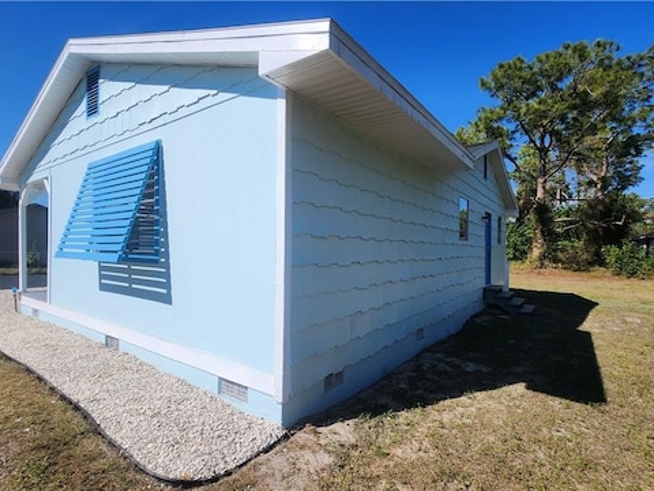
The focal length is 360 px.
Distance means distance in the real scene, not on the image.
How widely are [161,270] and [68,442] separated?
199cm

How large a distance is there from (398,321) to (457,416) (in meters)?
1.56

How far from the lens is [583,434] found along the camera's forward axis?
319 cm

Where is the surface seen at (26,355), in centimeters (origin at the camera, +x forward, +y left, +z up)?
(454, 400, -146)

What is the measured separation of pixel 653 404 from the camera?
12.7ft

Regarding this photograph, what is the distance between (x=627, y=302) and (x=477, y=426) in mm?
10572

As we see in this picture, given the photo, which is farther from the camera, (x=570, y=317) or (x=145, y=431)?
(x=570, y=317)

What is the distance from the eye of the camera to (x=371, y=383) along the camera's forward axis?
13.7 ft

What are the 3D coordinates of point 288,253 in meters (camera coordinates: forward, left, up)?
(2.96, 0.33, -0.06)

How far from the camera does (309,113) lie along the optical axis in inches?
127

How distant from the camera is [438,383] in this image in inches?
167

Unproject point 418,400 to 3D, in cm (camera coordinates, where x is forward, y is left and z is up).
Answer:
(375, -94, -159)

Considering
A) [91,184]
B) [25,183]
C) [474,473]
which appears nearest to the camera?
[474,473]

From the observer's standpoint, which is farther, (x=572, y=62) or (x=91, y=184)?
(x=572, y=62)

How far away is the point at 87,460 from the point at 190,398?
1.06 meters

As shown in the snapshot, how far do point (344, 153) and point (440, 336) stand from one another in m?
4.07

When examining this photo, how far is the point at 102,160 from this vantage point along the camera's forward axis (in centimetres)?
496

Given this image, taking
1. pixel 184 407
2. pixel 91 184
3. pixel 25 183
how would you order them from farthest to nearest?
pixel 25 183 > pixel 91 184 > pixel 184 407

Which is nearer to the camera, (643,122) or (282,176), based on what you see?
(282,176)

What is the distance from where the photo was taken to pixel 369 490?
7.56ft

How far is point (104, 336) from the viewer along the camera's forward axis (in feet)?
16.5

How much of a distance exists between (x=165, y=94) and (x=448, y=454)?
4613mm

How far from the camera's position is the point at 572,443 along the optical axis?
302 cm
